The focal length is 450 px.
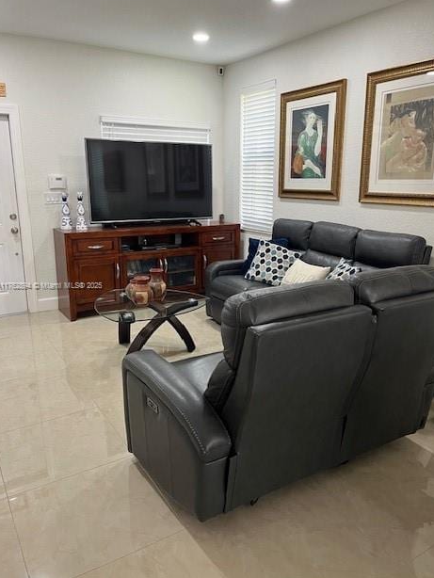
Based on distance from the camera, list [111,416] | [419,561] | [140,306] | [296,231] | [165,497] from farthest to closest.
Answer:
[296,231], [140,306], [111,416], [165,497], [419,561]

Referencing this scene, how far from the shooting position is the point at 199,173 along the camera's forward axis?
504cm

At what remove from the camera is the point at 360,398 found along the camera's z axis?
6.45ft

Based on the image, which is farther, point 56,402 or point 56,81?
point 56,81

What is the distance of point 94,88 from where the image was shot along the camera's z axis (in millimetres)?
4610

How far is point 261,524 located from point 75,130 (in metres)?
4.12

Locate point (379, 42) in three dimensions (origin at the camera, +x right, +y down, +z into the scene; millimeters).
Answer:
(1278, -1931, 3494)

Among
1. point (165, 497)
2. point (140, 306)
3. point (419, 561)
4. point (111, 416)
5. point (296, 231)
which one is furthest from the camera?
point (296, 231)

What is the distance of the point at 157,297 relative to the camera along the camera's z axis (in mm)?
3471

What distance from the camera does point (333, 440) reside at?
1.99m

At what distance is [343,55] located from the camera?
3.82 metres

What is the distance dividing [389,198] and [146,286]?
2052mm

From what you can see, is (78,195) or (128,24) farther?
(78,195)

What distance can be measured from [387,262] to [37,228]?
3.37 metres

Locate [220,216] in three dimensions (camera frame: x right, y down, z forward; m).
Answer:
(0.05, -0.91, 5.63)

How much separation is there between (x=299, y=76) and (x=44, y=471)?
13.1 ft

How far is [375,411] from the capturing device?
2071 mm

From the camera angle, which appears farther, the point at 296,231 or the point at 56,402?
the point at 296,231

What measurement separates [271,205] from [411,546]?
12.4 ft

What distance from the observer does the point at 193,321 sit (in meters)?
4.47

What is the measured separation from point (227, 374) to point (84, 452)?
1161 mm

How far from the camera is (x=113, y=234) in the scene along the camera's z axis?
14.6 feet

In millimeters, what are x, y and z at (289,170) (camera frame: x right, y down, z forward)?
(746, -1215, 4596)
